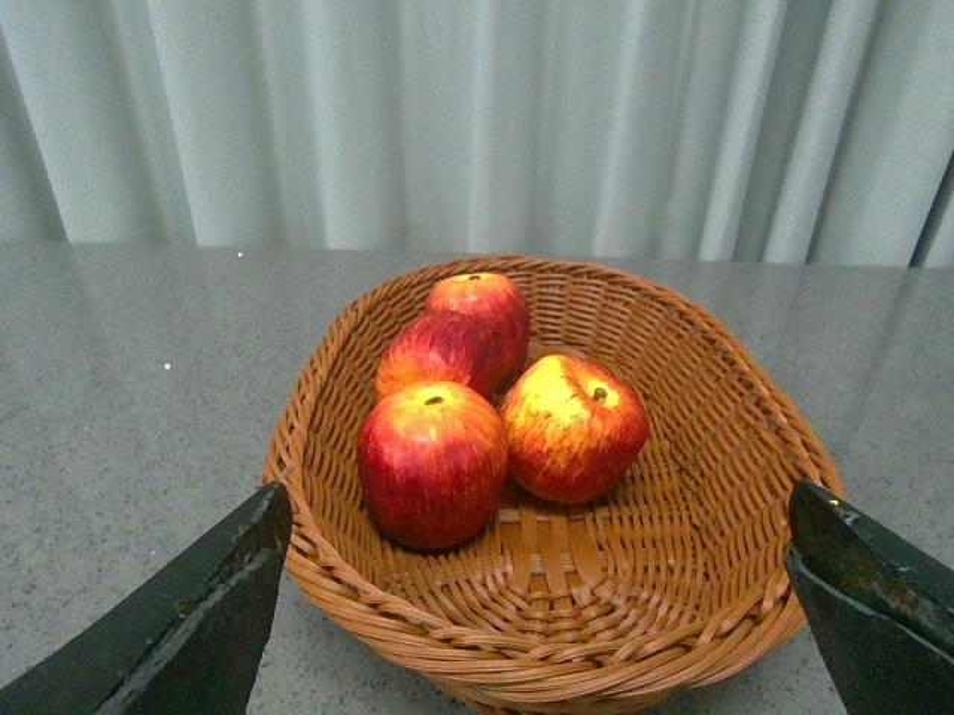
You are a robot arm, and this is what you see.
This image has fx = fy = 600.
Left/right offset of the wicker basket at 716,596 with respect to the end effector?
3.5 in to the right.

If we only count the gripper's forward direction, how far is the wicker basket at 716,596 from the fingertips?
3.3 in.

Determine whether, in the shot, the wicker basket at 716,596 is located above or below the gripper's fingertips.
Below.

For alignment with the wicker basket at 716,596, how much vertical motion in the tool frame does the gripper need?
5.1 in down.

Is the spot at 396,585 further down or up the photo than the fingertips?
Down.

